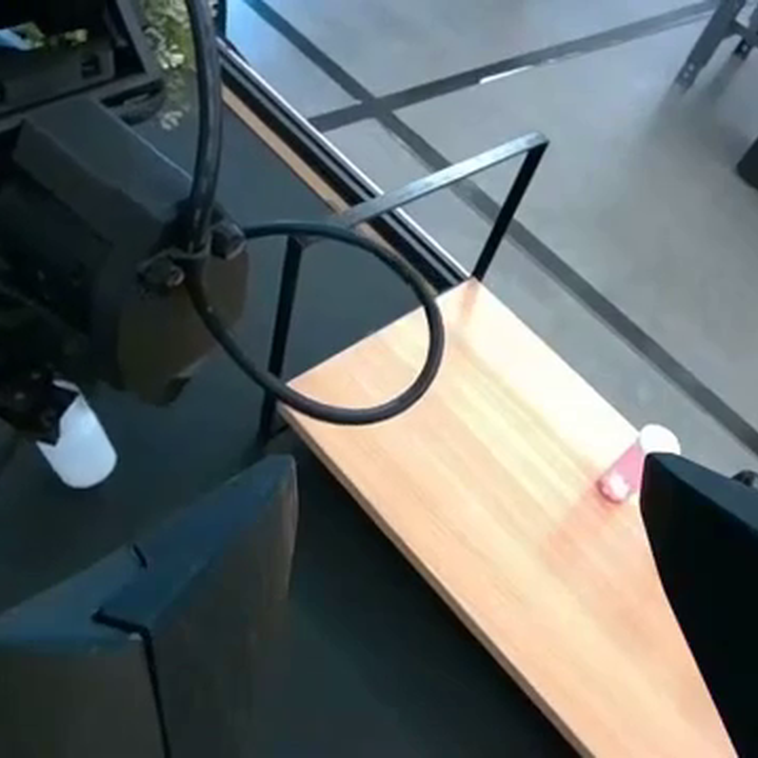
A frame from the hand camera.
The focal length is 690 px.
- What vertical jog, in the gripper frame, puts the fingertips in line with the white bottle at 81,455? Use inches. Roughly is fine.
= 5 down
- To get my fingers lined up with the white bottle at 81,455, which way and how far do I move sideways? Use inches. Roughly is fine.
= 8 to the left
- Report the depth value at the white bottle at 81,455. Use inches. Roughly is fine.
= 15
